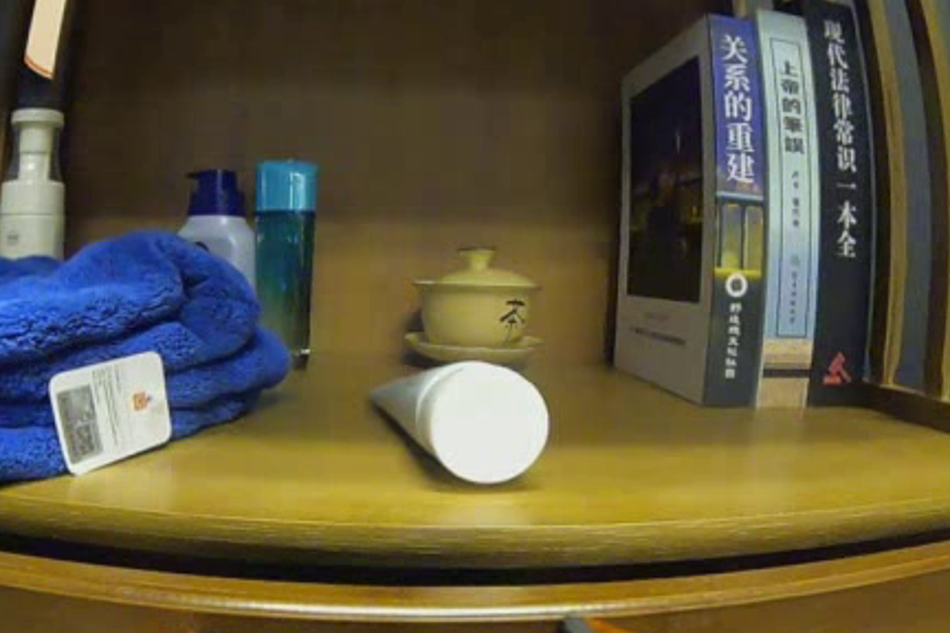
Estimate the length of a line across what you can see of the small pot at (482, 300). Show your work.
True size ≈ 7.3 cm
Edge pixels: (421, 296), (535, 296)
Size in pixels = 535 - 421 = 114 px
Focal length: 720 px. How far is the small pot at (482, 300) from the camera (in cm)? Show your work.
Distance = focal length × true size / size in pixels = 720 × 7.3 / 114 = 46.1 cm
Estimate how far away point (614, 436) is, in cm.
29.4
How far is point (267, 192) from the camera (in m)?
0.436
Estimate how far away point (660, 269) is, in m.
0.436
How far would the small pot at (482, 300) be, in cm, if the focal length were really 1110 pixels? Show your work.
Distance = focal length × true size / size in pixels = 1110 × 7.3 / 114 = 71.1 cm
